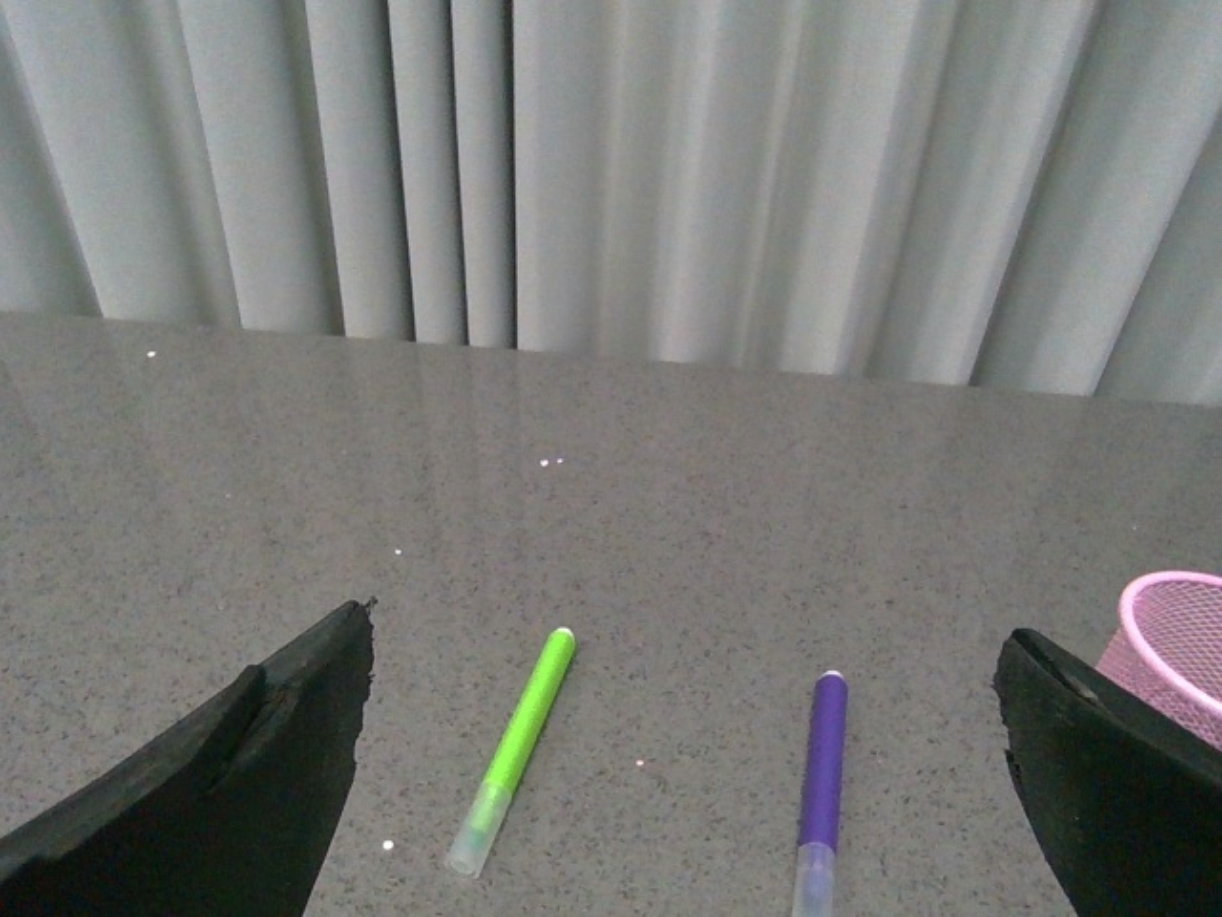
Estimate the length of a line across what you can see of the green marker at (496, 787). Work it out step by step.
Actual size ~ 12.9 cm
Opposite edges: (459, 874), (567, 629)
Size in the image = sqrt((567 - 459)**2 + (874 - 629)**2) = 268 px
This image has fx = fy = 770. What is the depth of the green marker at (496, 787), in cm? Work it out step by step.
Depth = focal length * actual size / size in the image = 770 * 12.9 / 268 = 37.1 cm
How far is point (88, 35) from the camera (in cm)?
62.1
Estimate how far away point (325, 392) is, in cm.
64.8
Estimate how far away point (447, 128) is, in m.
0.615
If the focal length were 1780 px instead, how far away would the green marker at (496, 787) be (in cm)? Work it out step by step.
Depth = focal length * actual size / size in the image = 1780 * 12.9 / 268 = 85.7 cm
